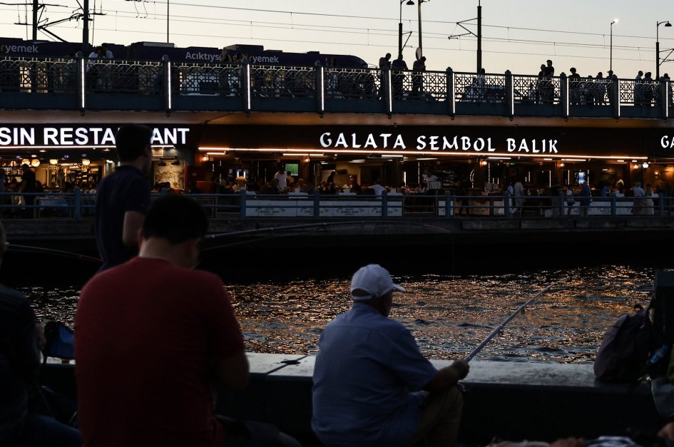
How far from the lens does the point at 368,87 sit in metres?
37.0

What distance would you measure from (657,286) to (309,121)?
1323 inches

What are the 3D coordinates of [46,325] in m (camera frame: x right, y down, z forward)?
(-1.51, 0.53, 5.73)

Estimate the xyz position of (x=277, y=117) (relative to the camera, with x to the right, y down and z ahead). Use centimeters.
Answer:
(-207, -365, 3764)

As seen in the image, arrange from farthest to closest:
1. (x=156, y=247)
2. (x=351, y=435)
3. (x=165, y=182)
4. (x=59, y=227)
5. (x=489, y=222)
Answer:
(x=165, y=182)
(x=489, y=222)
(x=59, y=227)
(x=351, y=435)
(x=156, y=247)

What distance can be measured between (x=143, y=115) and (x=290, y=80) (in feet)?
16.3

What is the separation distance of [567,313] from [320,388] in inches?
597

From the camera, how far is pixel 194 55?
4232cm

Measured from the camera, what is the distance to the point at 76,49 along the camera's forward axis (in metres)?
38.8

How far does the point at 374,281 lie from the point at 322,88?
3188cm

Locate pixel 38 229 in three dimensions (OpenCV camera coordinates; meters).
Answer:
(-7.24, 0.14, 26.69)

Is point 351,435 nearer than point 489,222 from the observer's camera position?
Yes

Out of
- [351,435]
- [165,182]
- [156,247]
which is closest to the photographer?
[156,247]

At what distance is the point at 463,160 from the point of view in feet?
140

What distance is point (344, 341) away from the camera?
14.7 feet

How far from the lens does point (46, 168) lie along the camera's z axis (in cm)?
3715

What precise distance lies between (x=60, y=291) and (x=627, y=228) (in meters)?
18.1

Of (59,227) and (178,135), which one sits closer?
(59,227)

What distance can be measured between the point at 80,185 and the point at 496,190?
15.4 meters

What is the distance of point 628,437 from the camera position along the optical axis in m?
2.92

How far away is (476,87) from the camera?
3867 centimetres

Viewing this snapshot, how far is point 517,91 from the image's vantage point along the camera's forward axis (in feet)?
129

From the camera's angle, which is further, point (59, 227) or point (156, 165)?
point (156, 165)
